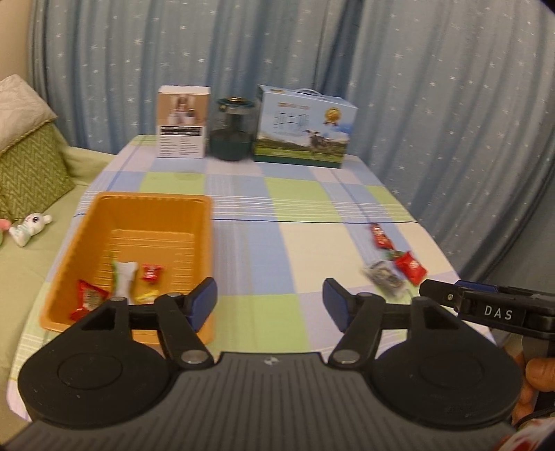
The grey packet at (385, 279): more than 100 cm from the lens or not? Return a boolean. False
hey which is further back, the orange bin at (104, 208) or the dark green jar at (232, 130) The dark green jar.
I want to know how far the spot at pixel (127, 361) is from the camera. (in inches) About 2.0 in.
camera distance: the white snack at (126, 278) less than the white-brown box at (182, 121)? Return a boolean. True
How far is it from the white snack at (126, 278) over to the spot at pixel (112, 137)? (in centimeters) About 109.3 cm.
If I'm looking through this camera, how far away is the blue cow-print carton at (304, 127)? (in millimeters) About 687 mm.
